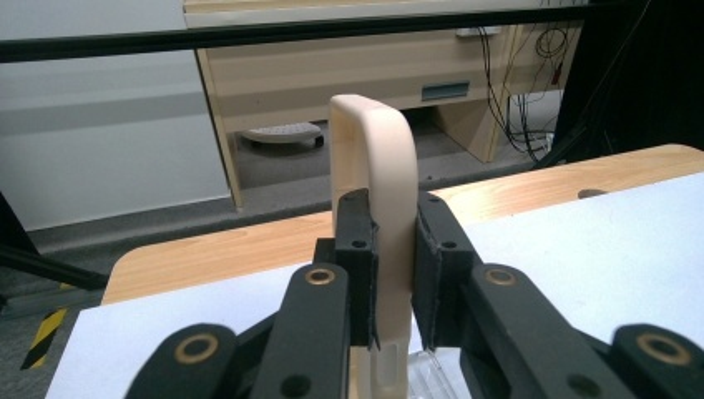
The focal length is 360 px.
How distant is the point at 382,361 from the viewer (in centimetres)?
10.5

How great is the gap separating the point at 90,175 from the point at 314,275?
4.841 ft

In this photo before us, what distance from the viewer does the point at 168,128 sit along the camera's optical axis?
1221 millimetres

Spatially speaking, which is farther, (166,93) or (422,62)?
(422,62)

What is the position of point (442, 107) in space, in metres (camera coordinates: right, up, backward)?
(0.486, 0.501, -1.964)

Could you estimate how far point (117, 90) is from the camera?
111.3 centimetres

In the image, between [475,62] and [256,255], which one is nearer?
[256,255]

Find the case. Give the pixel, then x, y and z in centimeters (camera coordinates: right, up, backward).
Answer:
(386, 167), at (0.8, 0.8, -9.1)

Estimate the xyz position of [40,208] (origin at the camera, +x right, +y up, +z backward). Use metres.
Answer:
(-1.097, -0.033, -1.253)

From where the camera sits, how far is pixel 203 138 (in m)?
1.275

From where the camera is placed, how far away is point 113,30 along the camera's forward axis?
1024mm

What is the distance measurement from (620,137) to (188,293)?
62.16 inches

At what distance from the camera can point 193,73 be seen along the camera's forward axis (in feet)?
3.766

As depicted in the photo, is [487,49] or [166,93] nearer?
[166,93]

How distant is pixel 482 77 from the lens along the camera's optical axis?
149.1 centimetres

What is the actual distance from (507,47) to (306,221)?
4.539 ft

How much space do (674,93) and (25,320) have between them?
2212 millimetres

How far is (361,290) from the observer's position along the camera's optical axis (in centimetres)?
8.0
